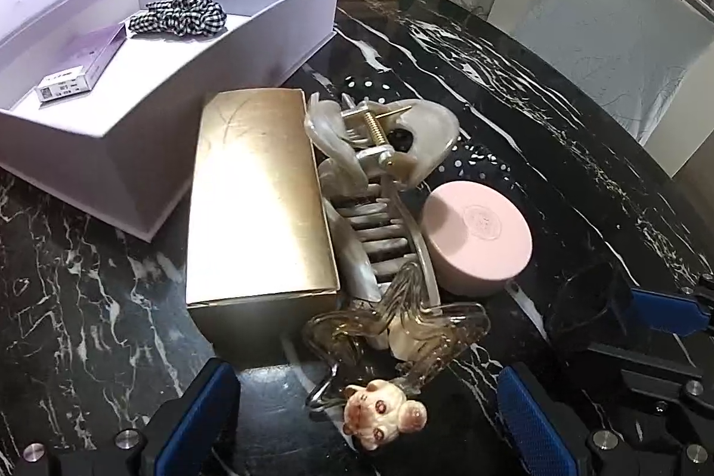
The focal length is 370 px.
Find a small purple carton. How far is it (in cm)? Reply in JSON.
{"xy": [84, 59], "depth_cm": 17.8}
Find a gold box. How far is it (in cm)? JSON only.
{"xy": [260, 260], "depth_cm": 10.2}
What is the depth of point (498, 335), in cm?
14.4
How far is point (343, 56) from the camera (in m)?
0.24
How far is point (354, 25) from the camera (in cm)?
27.0
